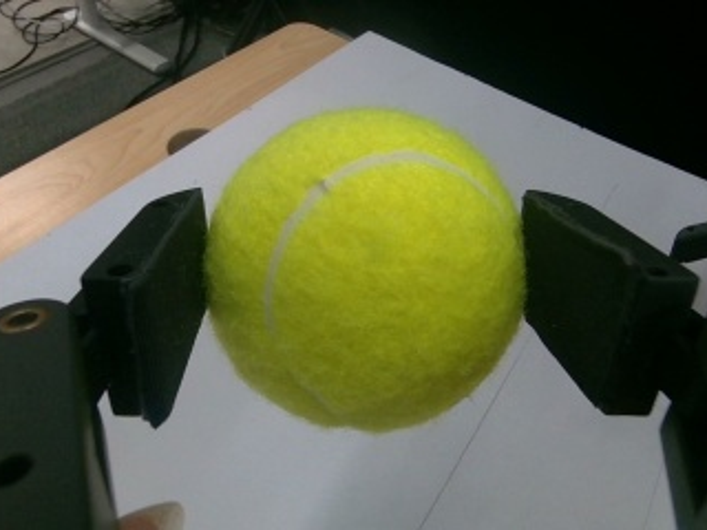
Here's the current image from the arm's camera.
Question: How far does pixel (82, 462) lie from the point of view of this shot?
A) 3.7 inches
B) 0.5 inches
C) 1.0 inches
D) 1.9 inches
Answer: D

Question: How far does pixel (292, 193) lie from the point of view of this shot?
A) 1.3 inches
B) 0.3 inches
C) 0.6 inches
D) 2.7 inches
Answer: D

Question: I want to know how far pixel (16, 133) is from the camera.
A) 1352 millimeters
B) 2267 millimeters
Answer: A

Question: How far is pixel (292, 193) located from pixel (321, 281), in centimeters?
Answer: 1.4 centimeters

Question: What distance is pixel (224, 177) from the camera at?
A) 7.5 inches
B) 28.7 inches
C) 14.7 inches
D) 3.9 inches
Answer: C

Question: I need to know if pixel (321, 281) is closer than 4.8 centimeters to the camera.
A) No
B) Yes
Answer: A

